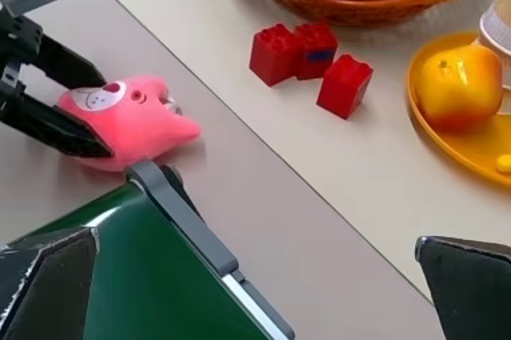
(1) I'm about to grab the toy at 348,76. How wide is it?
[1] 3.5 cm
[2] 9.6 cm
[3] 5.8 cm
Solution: 1
